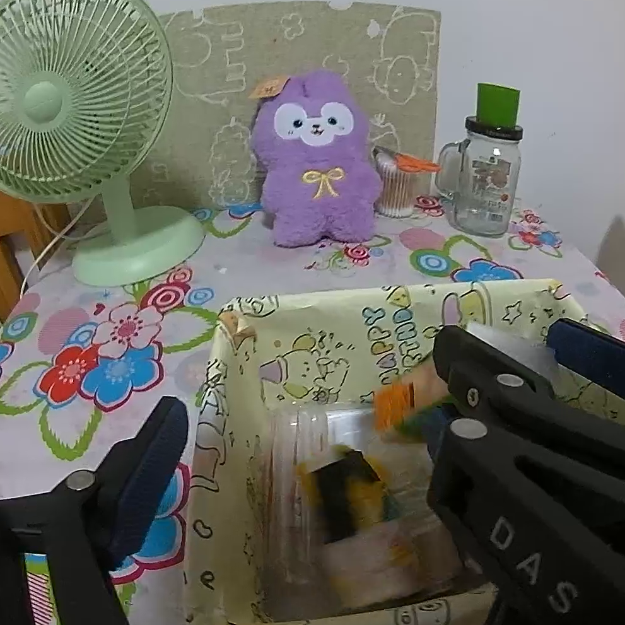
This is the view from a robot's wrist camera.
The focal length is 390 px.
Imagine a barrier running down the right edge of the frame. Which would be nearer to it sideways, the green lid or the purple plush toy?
the green lid

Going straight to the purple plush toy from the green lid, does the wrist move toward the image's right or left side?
left

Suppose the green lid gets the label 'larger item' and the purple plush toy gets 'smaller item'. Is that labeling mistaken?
yes

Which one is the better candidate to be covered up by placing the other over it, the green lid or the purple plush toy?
the green lid

